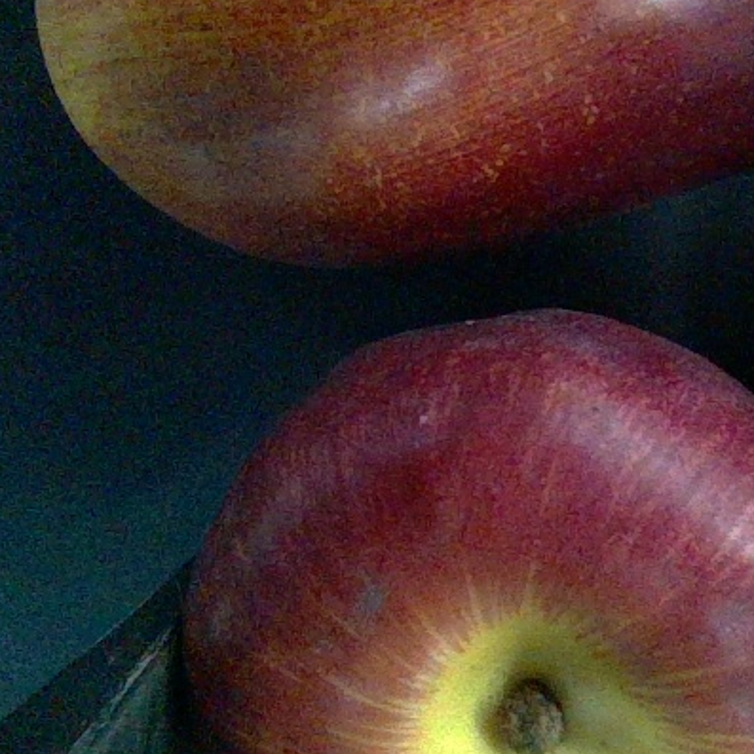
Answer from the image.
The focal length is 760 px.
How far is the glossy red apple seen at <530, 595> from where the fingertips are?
38 mm.
